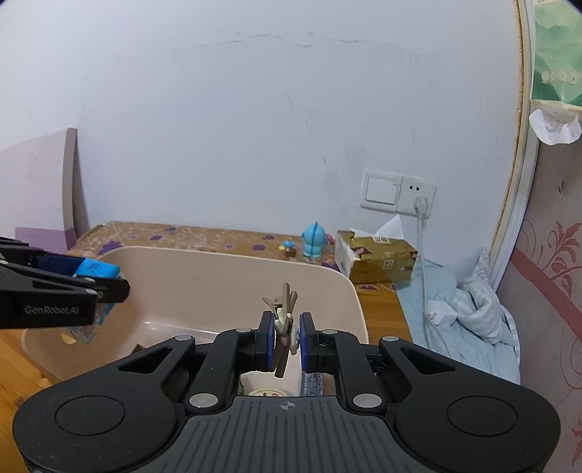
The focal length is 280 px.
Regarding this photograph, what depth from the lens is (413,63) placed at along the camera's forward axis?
0.471m

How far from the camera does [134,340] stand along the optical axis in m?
0.313

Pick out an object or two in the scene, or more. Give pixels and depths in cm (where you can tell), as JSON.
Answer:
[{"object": "gold tissue box", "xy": [377, 260], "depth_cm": 46.4}, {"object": "plugged cable", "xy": [420, 242]}, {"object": "bin", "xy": [327, 278], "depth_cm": 29.3}, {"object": "brown hair clip", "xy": [284, 302]}, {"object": "pack", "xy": [98, 270]}, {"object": "tiny mushroom toy", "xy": [289, 247], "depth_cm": 55.8}]

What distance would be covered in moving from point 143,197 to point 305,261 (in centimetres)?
45.7

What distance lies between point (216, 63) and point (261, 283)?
0.498m

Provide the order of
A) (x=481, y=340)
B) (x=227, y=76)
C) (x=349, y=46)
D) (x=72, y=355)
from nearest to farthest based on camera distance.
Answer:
1. (x=72, y=355)
2. (x=481, y=340)
3. (x=349, y=46)
4. (x=227, y=76)

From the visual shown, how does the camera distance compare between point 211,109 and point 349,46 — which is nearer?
point 349,46

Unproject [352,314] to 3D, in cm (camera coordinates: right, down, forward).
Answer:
(5.8, 7.3, 25.0)

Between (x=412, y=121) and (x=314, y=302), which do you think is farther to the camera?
(x=412, y=121)

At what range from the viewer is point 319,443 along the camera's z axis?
42mm

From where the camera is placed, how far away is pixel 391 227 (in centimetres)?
52.3

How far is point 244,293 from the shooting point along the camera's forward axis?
31.7cm

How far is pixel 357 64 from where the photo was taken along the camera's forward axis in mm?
490

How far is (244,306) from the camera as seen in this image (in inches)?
12.73

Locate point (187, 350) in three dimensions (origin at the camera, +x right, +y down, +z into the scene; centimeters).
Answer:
(-3.3, 3.6, 7.8)

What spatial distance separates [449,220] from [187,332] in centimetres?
61.6

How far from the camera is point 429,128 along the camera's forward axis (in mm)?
526

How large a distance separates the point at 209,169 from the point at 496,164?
0.697 meters
